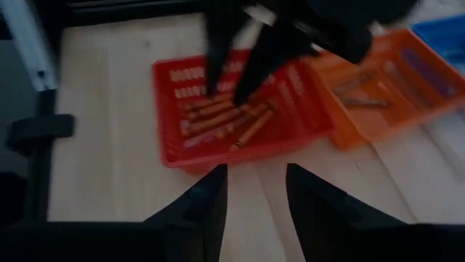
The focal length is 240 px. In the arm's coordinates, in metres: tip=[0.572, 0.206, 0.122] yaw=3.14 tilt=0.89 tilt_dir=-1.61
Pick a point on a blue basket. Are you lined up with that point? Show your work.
Blue basket: at (441, 32)
Going straight down, the gripper lands at: (240, 220)
Offset right in the picture ≈ 0.273 m
Offset up in the picture ≈ 0.237 m
Picture right, in the arm's axes = (cos(yaw), sin(yaw)) = (cos(3.14), sin(3.14)) = (-1.000, 0.002)
Picture up, in the arm's axes = (-sin(yaw), cos(yaw)) = (-0.002, -1.000)
Move = offset right × picture right + offset up × picture up = 0.273 × (-1.000, 0.002) + 0.237 × (-0.002, -1.000) = (-0.273, -0.236) m
New position = tip + move = (0.572, 0.206) + (-0.273, -0.236) = (0.299, -0.030) m
Length of the move = √((-0.273)² + (-0.236)²) = 0.361 m
Lined up (within 0.02 m)? 0.361 ≥ 0.02, so no
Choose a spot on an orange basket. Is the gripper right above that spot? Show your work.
Orange basket: at (404, 76)
Going straight down, the gripper lands at: (240, 220)
Offset right in the picture ≈ 0.207 m
Offset up in the picture ≈ 0.170 m
Picture right, in the arm's axes = (cos(yaw), sin(yaw)) = (cos(3.14), sin(3.14)) = (-1.000, 0.002)
Picture up, in the arm's axes = (-sin(yaw), cos(yaw)) = (-0.002, -1.000)
Move = offset right × picture right + offset up × picture up = 0.207 × (-1.000, 0.002) + 0.170 × (-0.002, -1.000) = (-0.207, -0.170) m
New position = tip + move = (0.572, 0.206) + (-0.207, -0.170) = (0.365, 0.036) m
Length of the move = √((-0.207)² + (-0.170)²) = 0.268 m
Lined up (within 0.02 m)? 0.268 ≥ 0.02, so no
